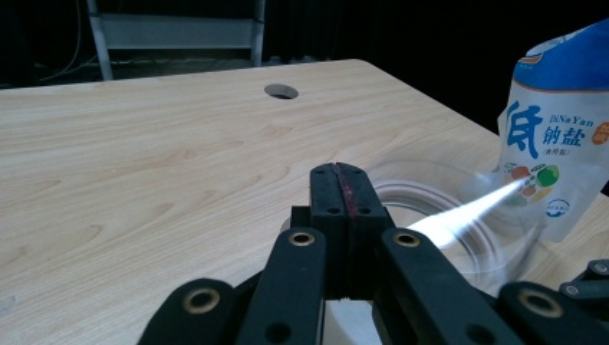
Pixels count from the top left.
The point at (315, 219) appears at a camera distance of 80 mm.
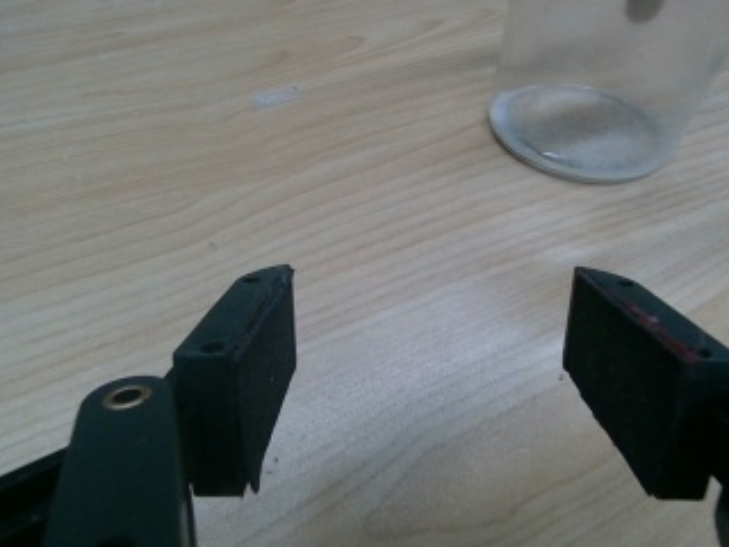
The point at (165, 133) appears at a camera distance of 215 mm.
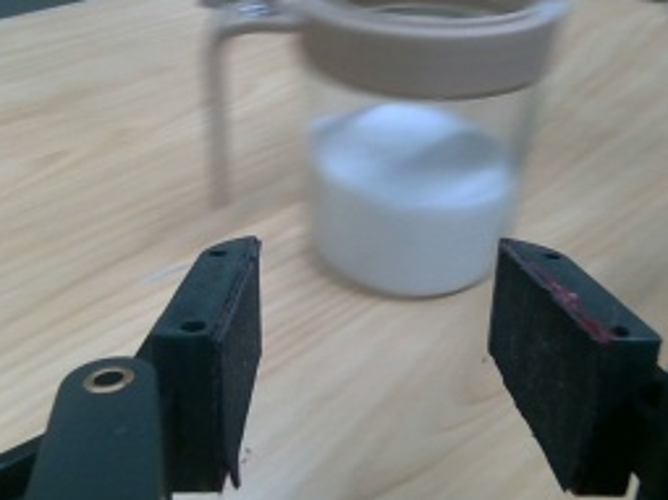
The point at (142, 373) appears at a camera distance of 69 mm.
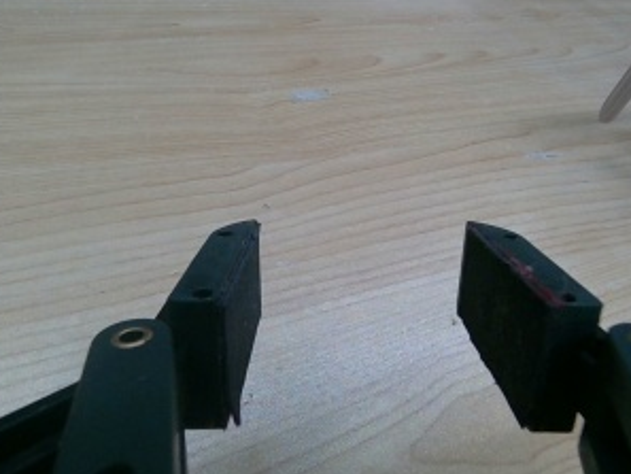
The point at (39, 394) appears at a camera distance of 125 mm.
